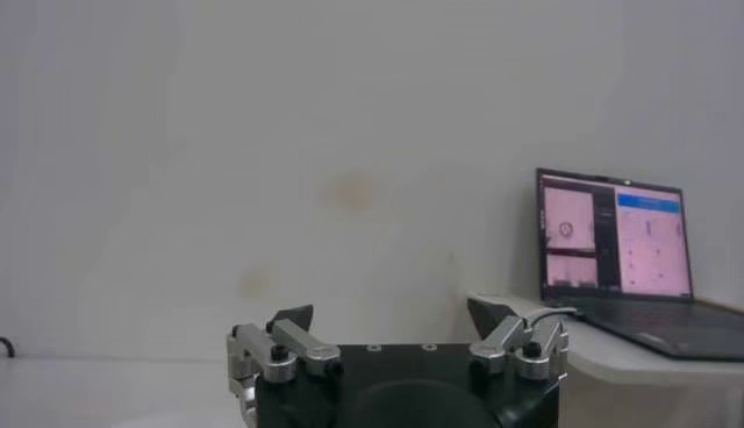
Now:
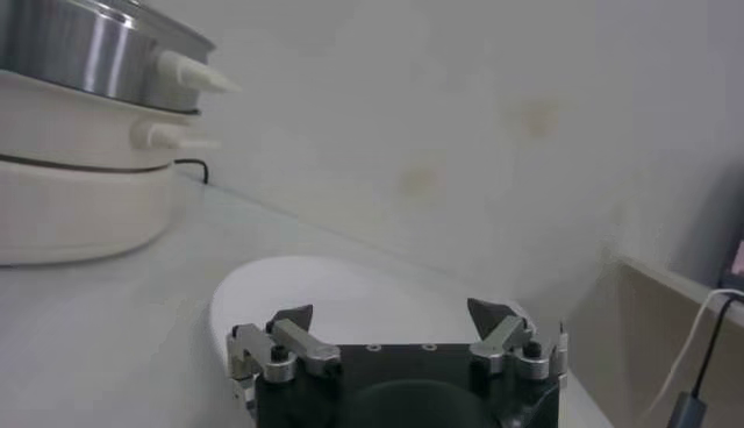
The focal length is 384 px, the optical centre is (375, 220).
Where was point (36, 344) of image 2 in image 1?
out of view
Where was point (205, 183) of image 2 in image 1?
[11, 357]
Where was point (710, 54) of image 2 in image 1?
[473, 109]
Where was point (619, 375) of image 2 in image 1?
hidden
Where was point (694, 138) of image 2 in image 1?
[488, 178]
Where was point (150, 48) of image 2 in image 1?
out of view
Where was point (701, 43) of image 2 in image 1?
[463, 103]
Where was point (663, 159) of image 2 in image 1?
[470, 202]
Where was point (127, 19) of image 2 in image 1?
out of view
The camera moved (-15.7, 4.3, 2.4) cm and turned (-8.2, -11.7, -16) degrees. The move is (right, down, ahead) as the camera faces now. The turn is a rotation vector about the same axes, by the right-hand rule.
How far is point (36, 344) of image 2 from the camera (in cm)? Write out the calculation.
Match in image 1: out of view, so can't triangulate
Depth ≈ 24.1 cm
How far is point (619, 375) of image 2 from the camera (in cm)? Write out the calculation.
Match in image 1: hidden, so can't triangulate
Depth ≈ 74.2 cm
